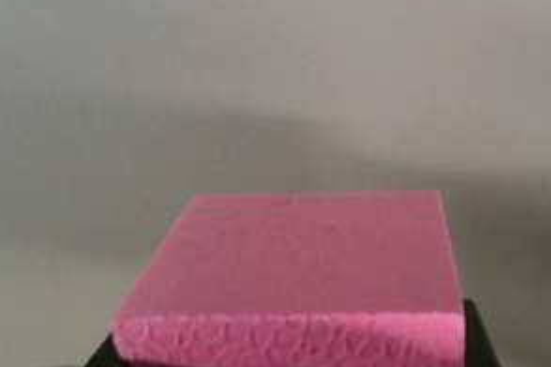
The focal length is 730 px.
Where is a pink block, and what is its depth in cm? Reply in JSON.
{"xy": [290, 328], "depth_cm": 11.9}
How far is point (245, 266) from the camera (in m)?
0.138
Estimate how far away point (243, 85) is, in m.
0.262
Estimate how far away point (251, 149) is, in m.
0.267
